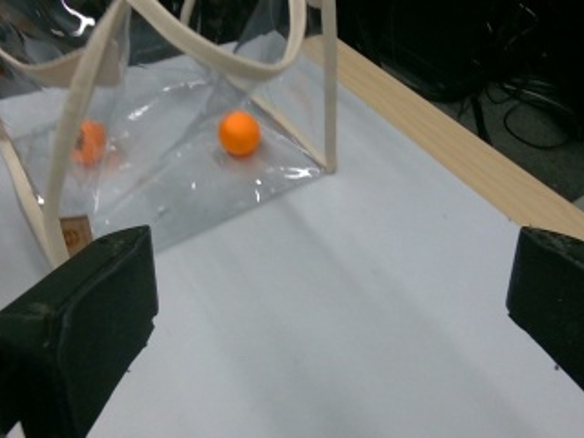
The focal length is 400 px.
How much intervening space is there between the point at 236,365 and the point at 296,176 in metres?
0.186

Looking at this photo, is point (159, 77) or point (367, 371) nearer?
point (367, 371)

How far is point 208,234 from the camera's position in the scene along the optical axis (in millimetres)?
331

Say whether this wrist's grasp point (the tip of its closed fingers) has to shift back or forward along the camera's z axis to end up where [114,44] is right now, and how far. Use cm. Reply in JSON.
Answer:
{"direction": "forward", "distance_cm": 9.7}

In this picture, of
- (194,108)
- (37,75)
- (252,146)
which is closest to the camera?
(37,75)

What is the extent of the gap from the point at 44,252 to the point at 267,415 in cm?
21.2

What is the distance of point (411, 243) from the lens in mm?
335

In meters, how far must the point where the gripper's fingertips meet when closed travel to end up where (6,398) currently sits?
0.078

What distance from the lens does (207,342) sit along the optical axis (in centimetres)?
27.3

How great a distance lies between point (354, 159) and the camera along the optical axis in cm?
40.0

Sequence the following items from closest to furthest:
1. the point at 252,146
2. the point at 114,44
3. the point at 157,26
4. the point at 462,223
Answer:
the point at 157,26, the point at 114,44, the point at 462,223, the point at 252,146

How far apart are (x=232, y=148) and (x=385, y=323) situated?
21.0 cm

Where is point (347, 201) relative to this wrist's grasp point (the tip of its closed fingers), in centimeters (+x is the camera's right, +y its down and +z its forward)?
(4.0, -2.2, 25.1)

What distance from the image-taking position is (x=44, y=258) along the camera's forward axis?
308 millimetres

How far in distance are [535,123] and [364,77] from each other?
1.330m

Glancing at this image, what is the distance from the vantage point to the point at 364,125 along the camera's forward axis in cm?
43.8

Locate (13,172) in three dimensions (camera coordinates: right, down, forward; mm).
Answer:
(-249, -42, 357)

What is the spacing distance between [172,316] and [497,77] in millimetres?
1795

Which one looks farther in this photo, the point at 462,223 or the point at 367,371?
the point at 462,223

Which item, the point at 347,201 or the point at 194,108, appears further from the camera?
the point at 194,108

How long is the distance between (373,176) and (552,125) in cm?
151.5

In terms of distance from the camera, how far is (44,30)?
13.55 inches

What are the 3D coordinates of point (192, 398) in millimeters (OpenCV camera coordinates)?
(-62, 113, 249)

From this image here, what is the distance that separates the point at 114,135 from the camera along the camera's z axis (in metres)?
0.403

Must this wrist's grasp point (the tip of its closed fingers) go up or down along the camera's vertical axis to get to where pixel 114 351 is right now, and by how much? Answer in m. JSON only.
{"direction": "down", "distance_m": 0.017}

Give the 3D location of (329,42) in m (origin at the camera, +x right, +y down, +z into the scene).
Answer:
(0.028, -0.133, 0.297)

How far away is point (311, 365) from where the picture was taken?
0.872 ft
